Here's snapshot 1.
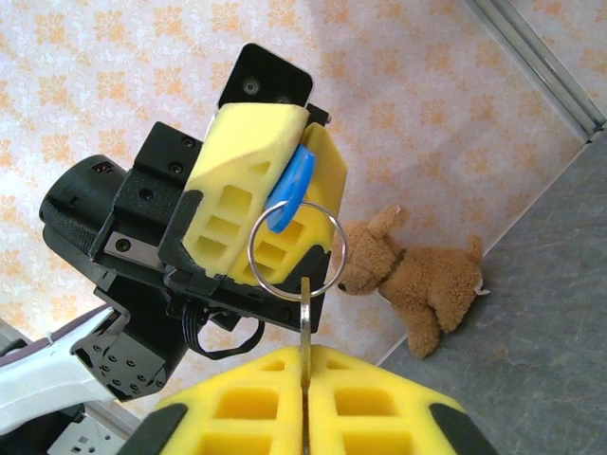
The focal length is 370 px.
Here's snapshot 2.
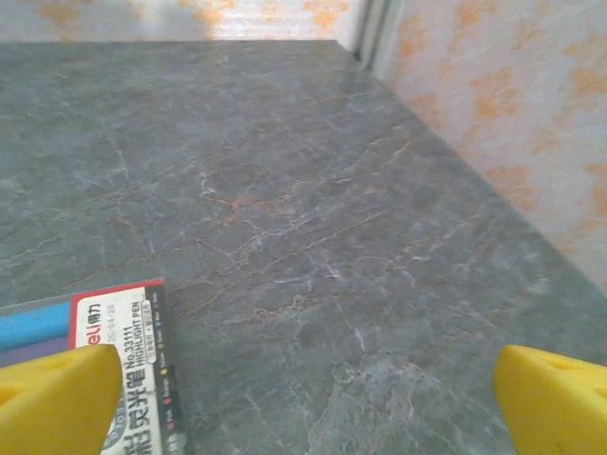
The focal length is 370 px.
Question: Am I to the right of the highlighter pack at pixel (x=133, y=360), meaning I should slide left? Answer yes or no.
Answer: yes

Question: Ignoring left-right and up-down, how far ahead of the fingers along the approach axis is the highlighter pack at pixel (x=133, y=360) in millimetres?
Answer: Roughly 41 millimeters ahead of the tips.

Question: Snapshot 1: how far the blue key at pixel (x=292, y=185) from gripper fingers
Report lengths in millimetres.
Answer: 45 millimeters away.

